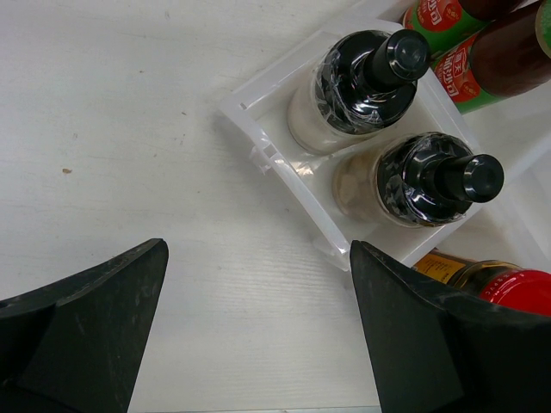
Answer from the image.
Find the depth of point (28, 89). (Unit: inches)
10.4
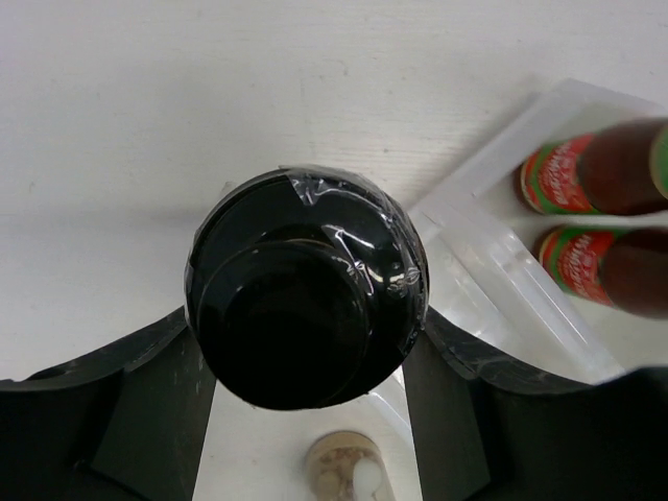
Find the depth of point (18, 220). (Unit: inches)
11.7
